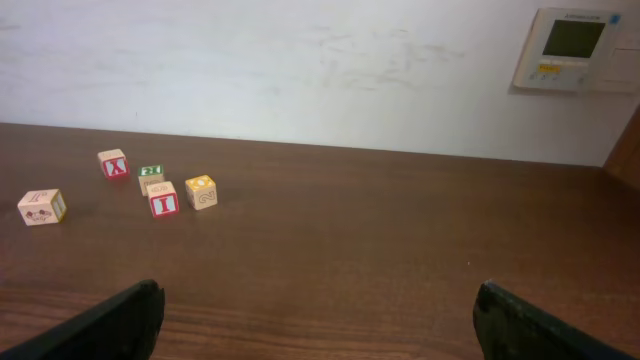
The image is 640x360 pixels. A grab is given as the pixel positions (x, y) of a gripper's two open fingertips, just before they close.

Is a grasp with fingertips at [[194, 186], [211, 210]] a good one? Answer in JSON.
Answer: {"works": true}

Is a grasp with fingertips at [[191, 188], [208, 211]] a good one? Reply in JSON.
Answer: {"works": true}

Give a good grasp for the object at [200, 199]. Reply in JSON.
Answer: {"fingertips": [[184, 203], [218, 194]]}

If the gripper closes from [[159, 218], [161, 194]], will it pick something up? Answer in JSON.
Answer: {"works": true}

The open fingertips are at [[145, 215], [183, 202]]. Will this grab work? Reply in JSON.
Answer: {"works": true}

